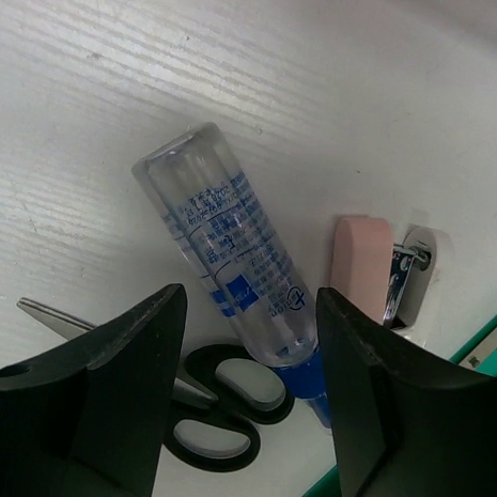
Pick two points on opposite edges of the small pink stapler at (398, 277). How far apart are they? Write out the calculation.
Actual size ~ 4.2 cm
Endpoints: (332, 257), (438, 290)
Size in pixels = sqrt((438 - 332)**2 + (290 - 257)**2) = 111 px
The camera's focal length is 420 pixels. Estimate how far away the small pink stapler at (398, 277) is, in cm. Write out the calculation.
Depth = focal length * actual size / size in pixels = 420 * 4.2 / 111 = 15.9 cm
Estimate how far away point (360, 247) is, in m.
0.151
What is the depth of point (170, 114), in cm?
14.7
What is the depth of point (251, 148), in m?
0.155
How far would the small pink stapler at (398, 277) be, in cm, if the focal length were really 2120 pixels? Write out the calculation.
Depth = focal length * actual size / size in pixels = 2120 * 4.2 / 111 = 80.2 cm
